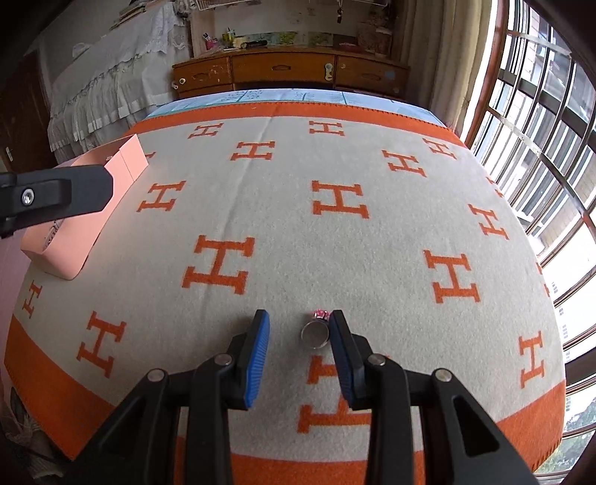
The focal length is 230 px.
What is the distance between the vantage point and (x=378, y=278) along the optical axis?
145mm

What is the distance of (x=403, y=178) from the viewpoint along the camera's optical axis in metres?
0.211

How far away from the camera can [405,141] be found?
26.6cm

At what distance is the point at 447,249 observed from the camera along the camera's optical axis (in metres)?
0.160

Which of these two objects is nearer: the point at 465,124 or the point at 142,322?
the point at 142,322

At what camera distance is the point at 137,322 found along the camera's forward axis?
0.123 metres

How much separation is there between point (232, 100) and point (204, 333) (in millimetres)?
440

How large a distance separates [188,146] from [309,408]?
30.9cm

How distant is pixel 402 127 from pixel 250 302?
0.347m

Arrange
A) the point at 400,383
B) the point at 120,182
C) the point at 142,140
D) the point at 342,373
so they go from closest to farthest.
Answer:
the point at 400,383, the point at 342,373, the point at 120,182, the point at 142,140

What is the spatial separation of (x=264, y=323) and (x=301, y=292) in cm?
3.7

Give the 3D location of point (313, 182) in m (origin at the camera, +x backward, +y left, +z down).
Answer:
(-0.200, -0.013, -0.068)

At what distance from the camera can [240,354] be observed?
82 millimetres

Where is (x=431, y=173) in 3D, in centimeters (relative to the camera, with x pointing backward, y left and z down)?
(-22.3, -15.6, -9.9)

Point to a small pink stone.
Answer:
(320, 315)

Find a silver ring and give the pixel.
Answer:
(304,332)

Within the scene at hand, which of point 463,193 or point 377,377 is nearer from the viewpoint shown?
point 377,377

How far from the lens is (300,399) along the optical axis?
0.340 feet

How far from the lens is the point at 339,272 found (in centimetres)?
14.8
